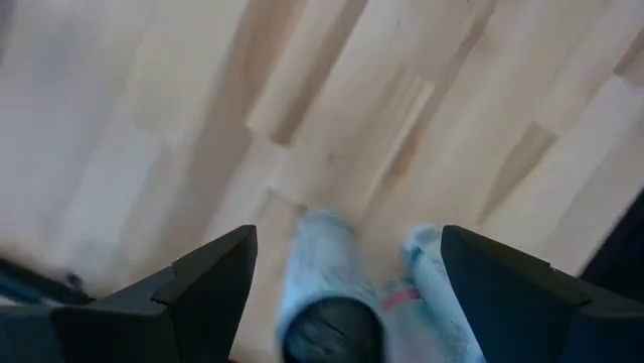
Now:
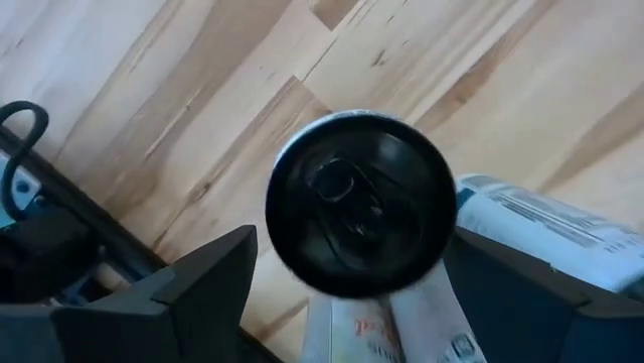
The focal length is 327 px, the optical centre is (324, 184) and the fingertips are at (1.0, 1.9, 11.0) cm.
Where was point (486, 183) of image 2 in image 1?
[428, 241]
